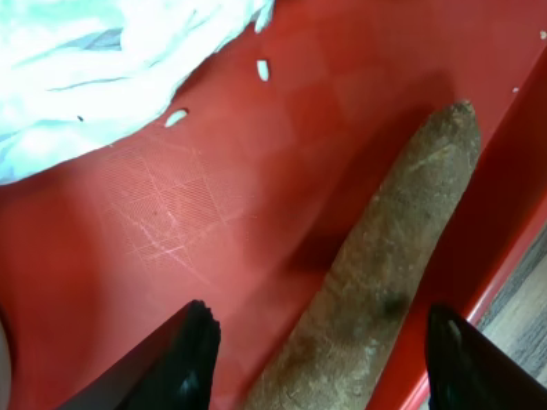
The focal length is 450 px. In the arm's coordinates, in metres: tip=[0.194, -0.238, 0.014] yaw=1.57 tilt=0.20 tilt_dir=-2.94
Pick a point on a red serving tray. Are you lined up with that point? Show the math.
Red serving tray: pixel (205, 211)
Where the gripper would land: (317, 311)
Gap right in the image ≈ -0.030 m
Gap up in the image ≈ 0.017 m
Image right, in the arm's axes = (cos(yaw), sin(yaw)) = (cos(1.57), sin(1.57)) = (0.001, 1.000)
Image up, in the arm's axes = (-sin(yaw), cos(yaw)) = (-1.000, 0.001)
Move = gap right × image right + gap up × image up = -0.030 × (0.001, 1.000) + 0.017 × (-1.000, 0.001) = (-0.017, -0.030) m
New position = tip + move = (0.194, -0.238) + (-0.017, -0.030) = (0.177, -0.268) m
Distance to move = √((-0.017)² + (-0.030)²) = 0.034 m
Lined up (within 0.02 m)? 0.034 ≥ 0.02, so no
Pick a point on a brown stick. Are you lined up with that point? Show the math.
Brown stick: pixel (322, 373)
Where the gripper would land: (317, 311)
Gap right in the image ≈ 0.001 m
Gap up in the image ≈ -0.012 m
Image right, in the arm's axes = (cos(yaw), sin(yaw)) = (cos(1.57), sin(1.57)) = (0.001, 1.000)
Image up, in the arm's axes = (-sin(yaw), cos(yaw)) = (-1.000, 0.001)
Move = gap right × image right + gap up × image up = 0.001 × (0.001, 1.000) + (-0.012) × (-1.000, 0.001) = (0.012, 0.001) m
New position = tip + move = (0.194, -0.238) + (0.012, 0.001) = (0.206, -0.237) m
Distance to move = √(0.012² + 0.001²) = 0.012 m
Lined up (within 0.02 m)? 0.012 < 0.02, so yes
